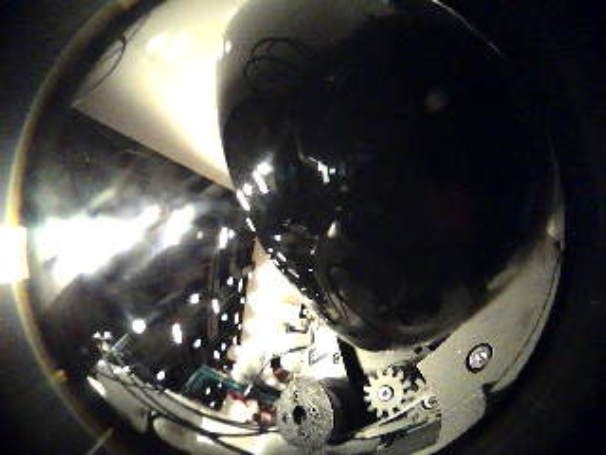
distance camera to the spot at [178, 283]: 256.8 cm
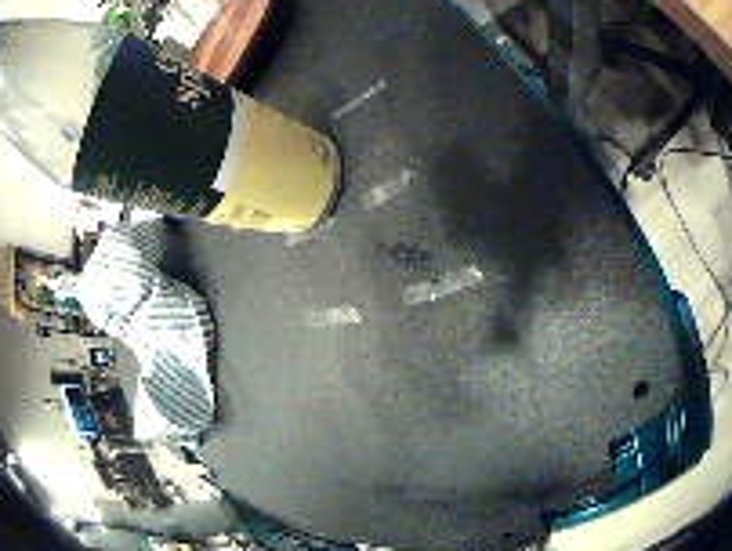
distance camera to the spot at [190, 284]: 32.8 cm
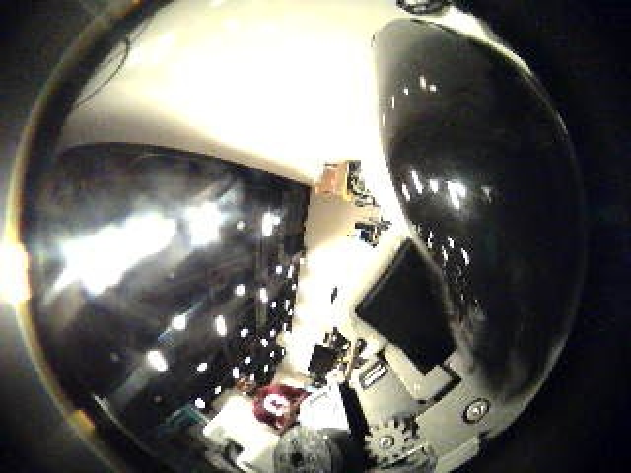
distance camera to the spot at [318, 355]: 164.8 cm
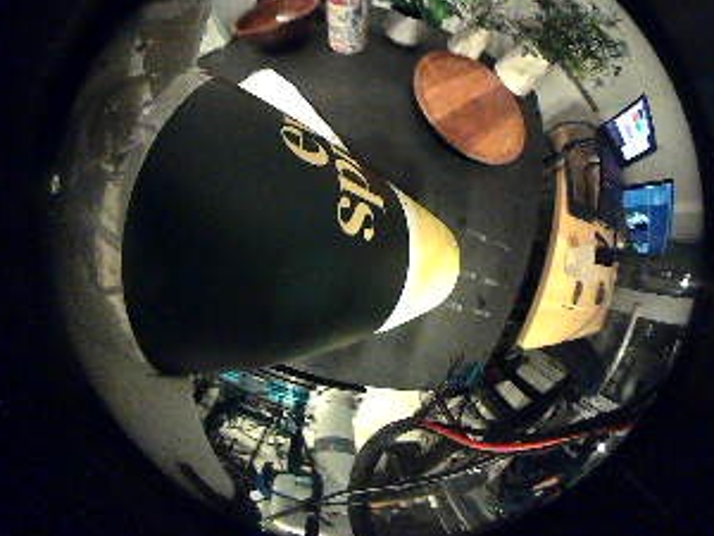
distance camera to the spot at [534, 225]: 28.2 cm
